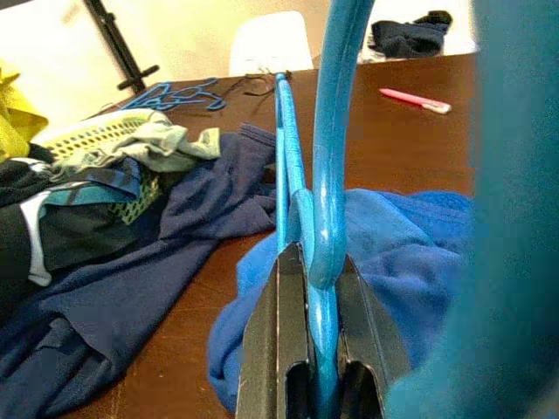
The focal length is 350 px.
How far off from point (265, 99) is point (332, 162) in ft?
1.939

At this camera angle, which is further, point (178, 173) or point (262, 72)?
point (262, 72)

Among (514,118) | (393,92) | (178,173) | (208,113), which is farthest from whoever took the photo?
(208,113)

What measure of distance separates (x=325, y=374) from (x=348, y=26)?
66 mm

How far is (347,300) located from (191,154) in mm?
320

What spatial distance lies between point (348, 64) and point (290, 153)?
53 millimetres

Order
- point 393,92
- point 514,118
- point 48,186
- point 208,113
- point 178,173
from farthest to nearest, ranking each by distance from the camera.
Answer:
1. point 208,113
2. point 393,92
3. point 178,173
4. point 48,186
5. point 514,118

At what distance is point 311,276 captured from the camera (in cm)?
7.5

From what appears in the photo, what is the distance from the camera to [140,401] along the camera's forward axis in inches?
9.21

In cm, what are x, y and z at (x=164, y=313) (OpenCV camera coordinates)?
(-9.1, 8.7, 28.5)

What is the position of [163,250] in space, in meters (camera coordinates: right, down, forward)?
(-0.102, 0.040, 0.317)

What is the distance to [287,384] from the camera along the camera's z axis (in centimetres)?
6.3

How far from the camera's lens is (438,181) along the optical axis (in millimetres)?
313

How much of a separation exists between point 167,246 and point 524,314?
303 mm

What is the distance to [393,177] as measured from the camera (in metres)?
0.338

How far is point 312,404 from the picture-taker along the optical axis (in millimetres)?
69

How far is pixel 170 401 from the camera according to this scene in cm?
22.9

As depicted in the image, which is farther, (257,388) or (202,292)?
(202,292)

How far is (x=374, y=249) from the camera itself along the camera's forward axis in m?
0.213

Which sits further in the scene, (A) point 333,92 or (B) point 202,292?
(B) point 202,292

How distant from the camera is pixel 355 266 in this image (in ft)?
0.293

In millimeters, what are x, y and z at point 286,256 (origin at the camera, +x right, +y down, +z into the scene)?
(2, 13, 93)
